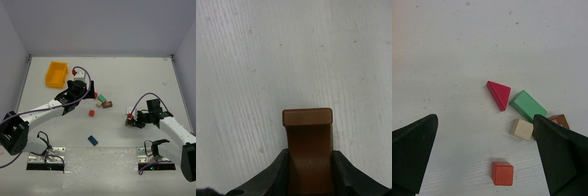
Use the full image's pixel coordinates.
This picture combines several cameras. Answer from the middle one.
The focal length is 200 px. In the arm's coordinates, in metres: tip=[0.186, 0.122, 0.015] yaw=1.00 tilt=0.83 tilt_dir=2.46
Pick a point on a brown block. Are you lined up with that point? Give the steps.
Brown block: at (306, 117)
Going straight down, the gripper lands at: (313, 149)
Error right in the picture ≈ -0.006 m
Error up in the picture ≈ 0.024 m
Picture right, in the arm's axes = (cos(yaw), sin(yaw)) = (cos(1.00), sin(1.00)) = (0.540, 0.841)
Picture up, in the arm's axes = (-sin(yaw), cos(yaw)) = (-0.841, 0.540)
Move = error right × picture right + error up × picture up = -0.006 × (0.540, 0.841) + 0.024 × (-0.841, 0.540) = (-0.023, 0.008) m
Target = tip + move = (0.186, 0.122) + (-0.023, 0.008) = (0.163, 0.130) m
Distance to move = √((-0.023)² + 0.008²) = 0.024 m
Lined up (within 0.02 m)? 0.024 ≥ 0.02, so no
